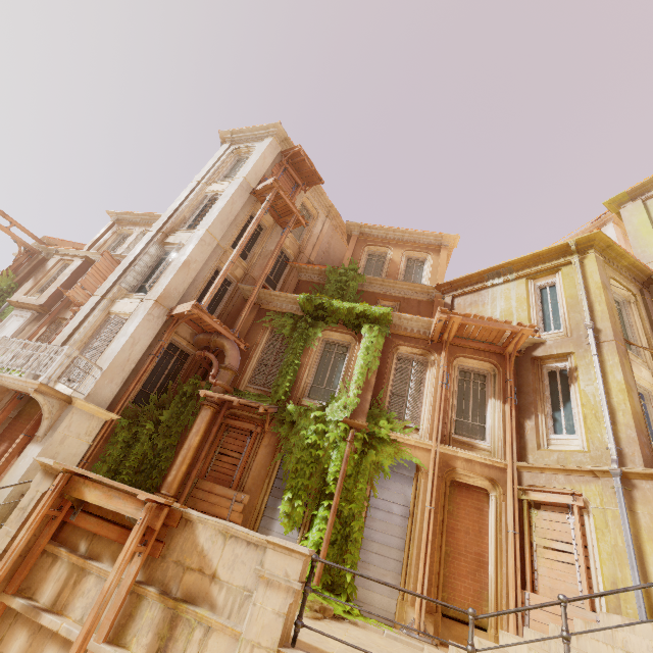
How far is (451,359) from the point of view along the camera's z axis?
1201 centimetres

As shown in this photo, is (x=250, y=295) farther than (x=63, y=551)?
Yes

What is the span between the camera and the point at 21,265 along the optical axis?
2145cm

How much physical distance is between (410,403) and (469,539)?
13.8 feet

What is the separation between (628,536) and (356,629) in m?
6.26

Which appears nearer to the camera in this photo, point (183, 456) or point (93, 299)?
point (183, 456)

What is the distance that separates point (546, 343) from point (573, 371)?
134 centimetres

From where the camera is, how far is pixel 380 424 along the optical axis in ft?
35.1

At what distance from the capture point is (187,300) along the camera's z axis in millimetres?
12609

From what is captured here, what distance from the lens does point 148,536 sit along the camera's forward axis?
16.2 feet

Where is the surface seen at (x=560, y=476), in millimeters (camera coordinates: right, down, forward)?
(6376, 4098, 8891)

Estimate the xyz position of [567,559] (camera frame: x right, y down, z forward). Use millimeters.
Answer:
(5936, 5735, 8031)

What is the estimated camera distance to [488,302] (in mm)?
14172

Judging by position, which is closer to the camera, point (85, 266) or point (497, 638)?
point (497, 638)

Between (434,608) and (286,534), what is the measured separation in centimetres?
414

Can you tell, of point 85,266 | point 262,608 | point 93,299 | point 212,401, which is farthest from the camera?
point 85,266

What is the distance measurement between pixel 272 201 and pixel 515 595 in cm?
1684

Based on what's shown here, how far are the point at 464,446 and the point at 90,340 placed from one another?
1337cm

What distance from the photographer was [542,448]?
983 centimetres

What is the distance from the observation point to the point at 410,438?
10375 millimetres

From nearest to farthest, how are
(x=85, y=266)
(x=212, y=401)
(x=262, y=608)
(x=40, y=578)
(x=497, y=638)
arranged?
(x=262, y=608) < (x=40, y=578) < (x=497, y=638) < (x=212, y=401) < (x=85, y=266)

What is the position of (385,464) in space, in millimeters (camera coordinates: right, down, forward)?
(1812, 4271, 10086)

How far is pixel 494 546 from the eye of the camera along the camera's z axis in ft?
29.1
